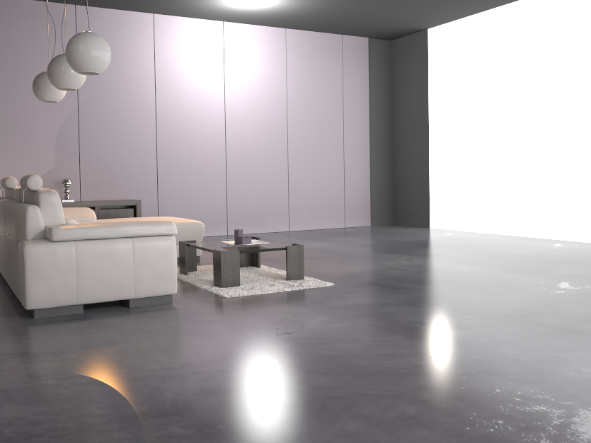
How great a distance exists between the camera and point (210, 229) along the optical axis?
8.71m

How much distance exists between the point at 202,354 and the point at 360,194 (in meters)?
7.27

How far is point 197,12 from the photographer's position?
26.6ft

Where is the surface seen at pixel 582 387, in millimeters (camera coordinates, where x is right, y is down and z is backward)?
(1080, 624, -2421)

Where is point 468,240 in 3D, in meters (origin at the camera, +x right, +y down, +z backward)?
(2.10, 0.23, -7.67)

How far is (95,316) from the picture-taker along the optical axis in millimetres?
3730

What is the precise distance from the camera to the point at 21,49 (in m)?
7.36

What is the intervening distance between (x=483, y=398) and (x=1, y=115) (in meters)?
6.77

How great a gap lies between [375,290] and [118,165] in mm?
4715

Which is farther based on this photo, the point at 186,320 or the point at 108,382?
the point at 186,320

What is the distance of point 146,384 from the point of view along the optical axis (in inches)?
98.3

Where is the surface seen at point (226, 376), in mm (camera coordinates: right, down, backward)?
(-285, 633, -2593)

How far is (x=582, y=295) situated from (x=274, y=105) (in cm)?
580

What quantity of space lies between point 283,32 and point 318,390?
24.7 ft

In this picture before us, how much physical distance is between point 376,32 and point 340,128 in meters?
1.56

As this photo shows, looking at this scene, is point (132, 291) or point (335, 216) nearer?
point (132, 291)

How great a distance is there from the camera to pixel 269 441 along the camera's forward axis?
1953mm

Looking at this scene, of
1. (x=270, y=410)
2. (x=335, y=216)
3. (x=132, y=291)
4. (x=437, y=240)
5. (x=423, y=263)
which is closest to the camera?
(x=270, y=410)

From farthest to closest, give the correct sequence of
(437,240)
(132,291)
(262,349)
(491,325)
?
(437,240) > (132,291) > (491,325) > (262,349)

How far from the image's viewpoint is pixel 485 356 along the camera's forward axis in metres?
2.84

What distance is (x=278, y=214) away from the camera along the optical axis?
9.24 meters

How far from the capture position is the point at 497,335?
320cm

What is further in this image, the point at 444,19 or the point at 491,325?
the point at 444,19
